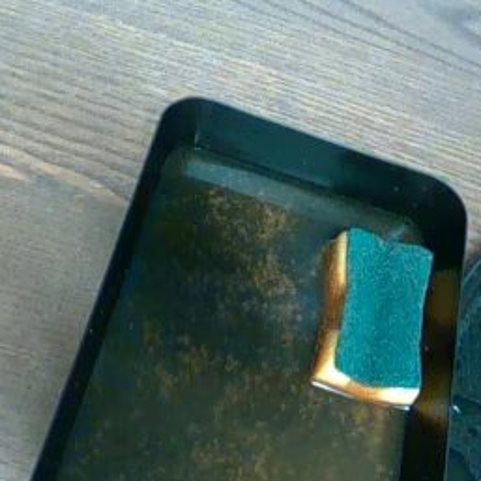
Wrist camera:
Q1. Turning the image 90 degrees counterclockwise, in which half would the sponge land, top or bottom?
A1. Top.

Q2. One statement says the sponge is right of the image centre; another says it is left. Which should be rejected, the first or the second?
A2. The second.

